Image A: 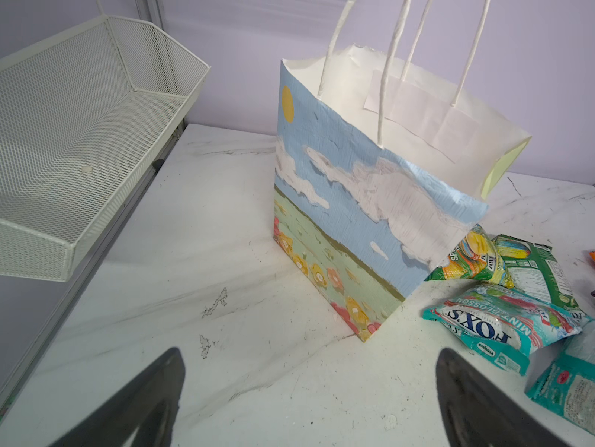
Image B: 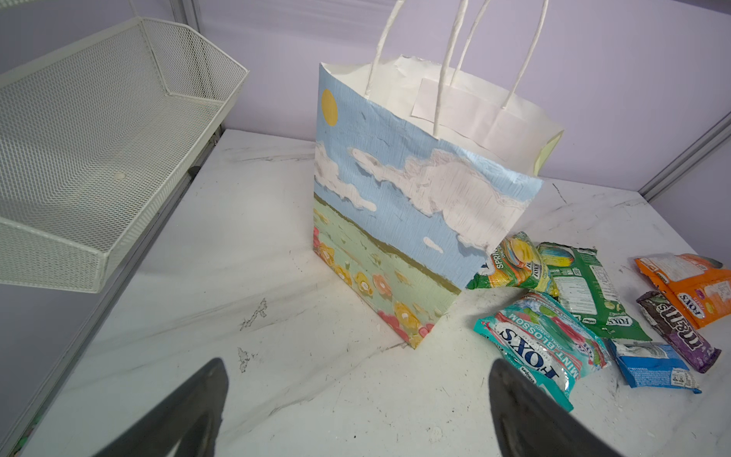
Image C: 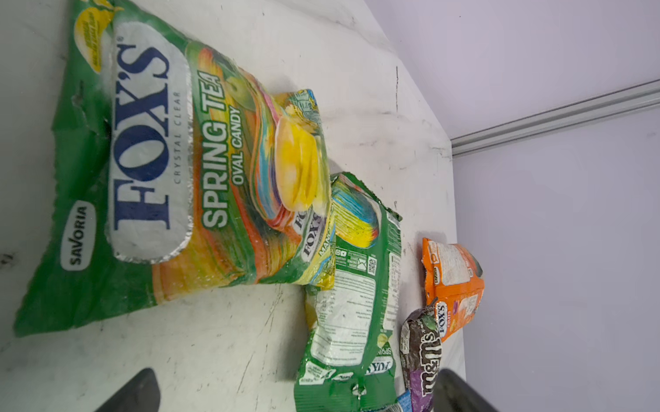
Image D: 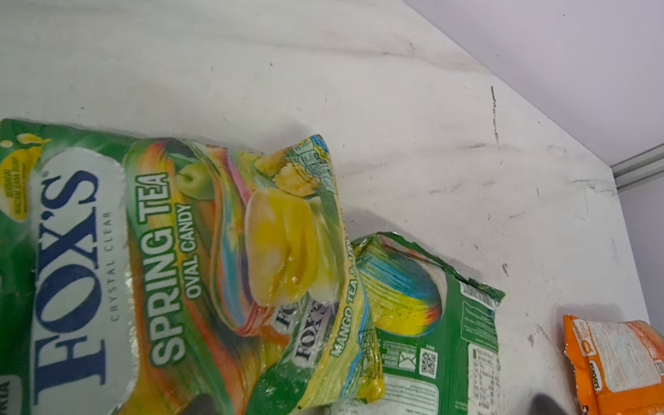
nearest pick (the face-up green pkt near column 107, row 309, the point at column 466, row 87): face-up green pkt near column 107, row 309
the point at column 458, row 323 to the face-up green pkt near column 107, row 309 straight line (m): 0.17
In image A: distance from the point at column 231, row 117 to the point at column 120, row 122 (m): 0.30
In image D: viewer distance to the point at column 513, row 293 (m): 0.33
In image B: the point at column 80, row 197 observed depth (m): 0.27
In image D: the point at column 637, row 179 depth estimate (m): 0.57
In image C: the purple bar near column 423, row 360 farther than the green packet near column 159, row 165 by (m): 0.21
